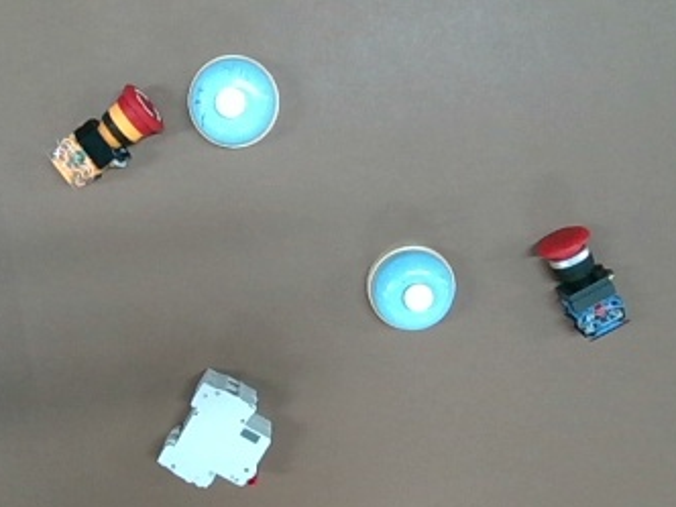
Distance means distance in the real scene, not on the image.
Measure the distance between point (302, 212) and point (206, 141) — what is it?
0.283 ft

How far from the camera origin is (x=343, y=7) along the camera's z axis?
0.556 meters

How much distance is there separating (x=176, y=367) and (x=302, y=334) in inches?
3.96

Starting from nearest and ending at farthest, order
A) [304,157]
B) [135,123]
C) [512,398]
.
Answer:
1. [135,123]
2. [304,157]
3. [512,398]

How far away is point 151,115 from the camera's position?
535mm

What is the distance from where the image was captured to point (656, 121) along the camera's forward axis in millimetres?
582

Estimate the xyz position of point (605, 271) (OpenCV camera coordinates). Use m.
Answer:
(0.190, 0.014, 0.576)

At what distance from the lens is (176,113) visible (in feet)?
1.847

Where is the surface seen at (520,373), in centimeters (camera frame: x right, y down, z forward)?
(13.9, 9.3, 61.2)

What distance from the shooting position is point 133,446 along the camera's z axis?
607 mm

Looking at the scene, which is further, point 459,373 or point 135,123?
point 459,373

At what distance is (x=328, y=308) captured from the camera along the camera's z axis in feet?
1.951

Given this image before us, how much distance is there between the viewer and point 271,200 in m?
0.578

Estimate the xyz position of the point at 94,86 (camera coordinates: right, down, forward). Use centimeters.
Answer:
(-17.3, -11.9, 55.6)

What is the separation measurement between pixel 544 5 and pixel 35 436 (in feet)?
1.629

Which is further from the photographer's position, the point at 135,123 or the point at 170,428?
the point at 170,428

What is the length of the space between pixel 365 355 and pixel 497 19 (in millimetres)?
259

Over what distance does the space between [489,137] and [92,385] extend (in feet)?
1.153

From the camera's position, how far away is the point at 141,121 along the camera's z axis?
533mm

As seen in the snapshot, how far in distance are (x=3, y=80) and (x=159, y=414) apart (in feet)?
0.896

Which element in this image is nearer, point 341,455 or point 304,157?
point 304,157

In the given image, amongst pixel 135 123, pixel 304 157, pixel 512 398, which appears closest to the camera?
pixel 135 123

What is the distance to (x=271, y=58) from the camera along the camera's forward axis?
560mm
